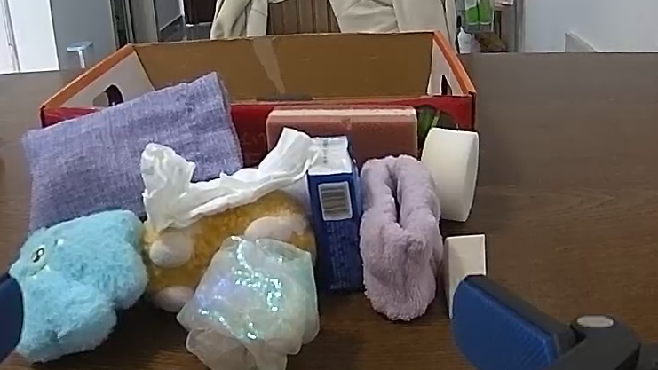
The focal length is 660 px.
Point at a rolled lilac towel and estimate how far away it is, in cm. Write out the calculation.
Position in the image: (402, 238)
Edges: (360, 238), (442, 238)
Span in pixels = 442 − 360 = 82 px
Real span ≈ 4.2 cm
Distance from the camera = focal length × real span ÷ span in pixels = 660 × 4.2 ÷ 82 = 33.8 cm
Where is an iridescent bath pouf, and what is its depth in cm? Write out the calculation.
Position in the image: (251, 303)
Edges: (202, 276), (309, 342)
Span in pixels = √((309 − 202)² + (342 − 276)²) = 126 px
Real span ≈ 5.8 cm
Distance from the camera = focal length × real span ÷ span in pixels = 660 × 5.8 ÷ 126 = 30.4 cm
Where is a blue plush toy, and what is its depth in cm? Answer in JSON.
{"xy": [77, 283], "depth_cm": 32.3}
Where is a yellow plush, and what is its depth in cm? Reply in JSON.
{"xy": [239, 230], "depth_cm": 34.2}
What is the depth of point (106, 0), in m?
3.762
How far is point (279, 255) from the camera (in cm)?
30.9
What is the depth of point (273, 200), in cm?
35.2
